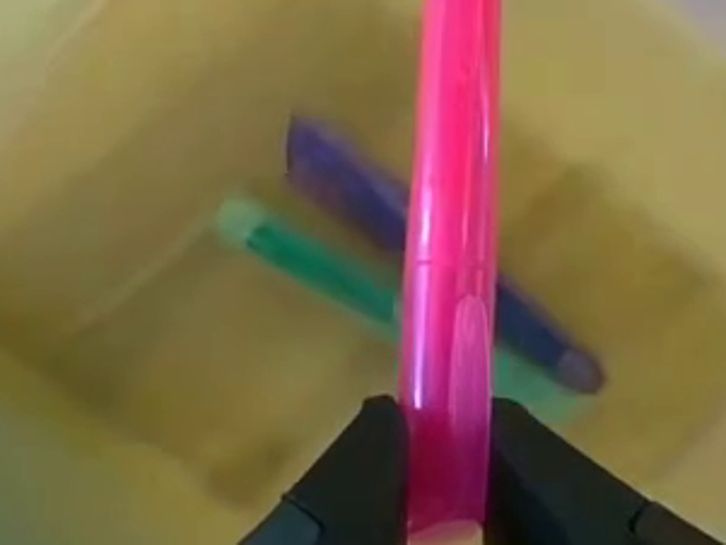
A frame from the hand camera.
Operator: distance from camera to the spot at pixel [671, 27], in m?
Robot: 0.176 meters
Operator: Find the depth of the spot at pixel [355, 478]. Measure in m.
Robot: 0.078 meters
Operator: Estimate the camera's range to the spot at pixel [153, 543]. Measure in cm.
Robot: 17.5 centimeters
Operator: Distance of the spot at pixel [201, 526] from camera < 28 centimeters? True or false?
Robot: true
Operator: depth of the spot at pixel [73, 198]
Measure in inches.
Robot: 6.8 inches
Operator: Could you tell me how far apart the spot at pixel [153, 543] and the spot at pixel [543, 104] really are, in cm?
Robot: 13.3 centimeters
